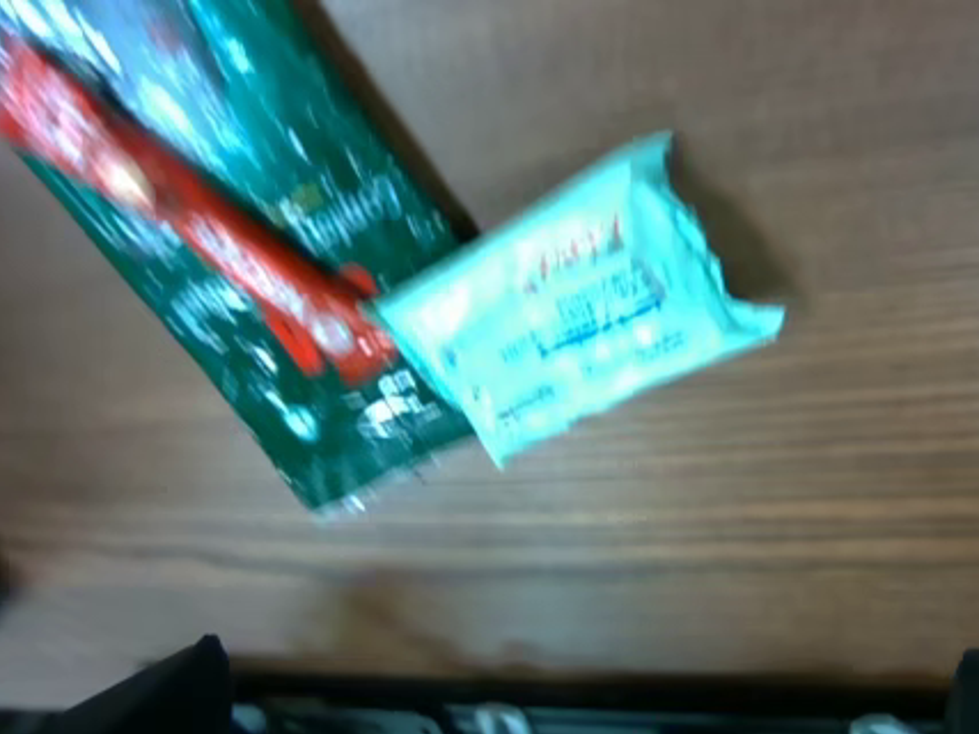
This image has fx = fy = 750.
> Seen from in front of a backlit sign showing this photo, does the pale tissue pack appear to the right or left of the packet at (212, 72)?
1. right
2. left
1
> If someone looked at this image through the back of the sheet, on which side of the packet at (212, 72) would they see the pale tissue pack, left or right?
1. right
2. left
2
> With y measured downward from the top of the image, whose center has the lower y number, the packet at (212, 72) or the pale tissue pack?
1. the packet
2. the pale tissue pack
1
